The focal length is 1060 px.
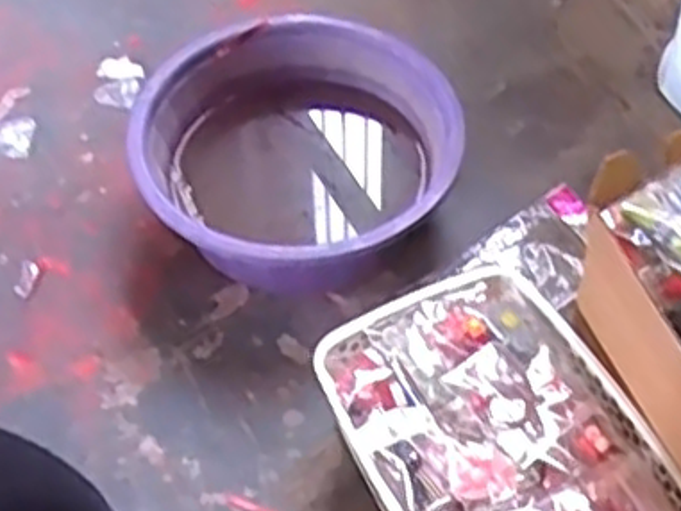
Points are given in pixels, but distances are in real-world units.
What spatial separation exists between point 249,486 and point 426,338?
0.193m

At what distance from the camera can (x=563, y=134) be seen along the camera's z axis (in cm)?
108.7

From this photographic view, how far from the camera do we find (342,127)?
1051mm

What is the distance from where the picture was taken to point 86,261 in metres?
1.009

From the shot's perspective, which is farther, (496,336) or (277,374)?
(277,374)

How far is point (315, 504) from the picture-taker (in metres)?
0.851

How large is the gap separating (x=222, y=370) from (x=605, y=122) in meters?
0.476

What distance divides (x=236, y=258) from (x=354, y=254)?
0.098 metres

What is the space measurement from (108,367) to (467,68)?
1.619 feet

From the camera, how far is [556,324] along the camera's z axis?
0.845 m

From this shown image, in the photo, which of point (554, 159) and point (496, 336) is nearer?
point (496, 336)

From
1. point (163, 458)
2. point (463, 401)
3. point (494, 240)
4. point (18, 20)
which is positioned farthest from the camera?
point (18, 20)

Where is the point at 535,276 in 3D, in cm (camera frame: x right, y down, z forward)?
(18.0, 1.9, 98.2)

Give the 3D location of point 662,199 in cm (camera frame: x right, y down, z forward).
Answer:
(22.8, -4.0, 75.5)

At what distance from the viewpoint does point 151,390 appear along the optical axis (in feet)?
3.069

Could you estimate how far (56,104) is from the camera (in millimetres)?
1139

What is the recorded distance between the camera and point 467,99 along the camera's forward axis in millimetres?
1116

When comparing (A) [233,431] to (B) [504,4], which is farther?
(B) [504,4]

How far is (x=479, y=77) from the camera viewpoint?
1.121m

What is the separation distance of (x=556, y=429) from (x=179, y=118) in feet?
1.518

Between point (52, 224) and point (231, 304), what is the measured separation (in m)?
0.211

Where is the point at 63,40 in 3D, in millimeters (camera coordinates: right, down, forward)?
(-315, -245, 1211)

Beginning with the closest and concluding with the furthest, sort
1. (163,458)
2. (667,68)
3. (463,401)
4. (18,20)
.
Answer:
(463,401) < (163,458) < (667,68) < (18,20)
